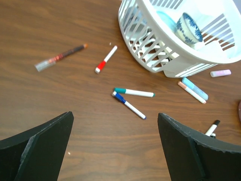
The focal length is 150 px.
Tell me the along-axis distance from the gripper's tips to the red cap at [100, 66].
22.2cm
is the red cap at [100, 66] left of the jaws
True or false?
True
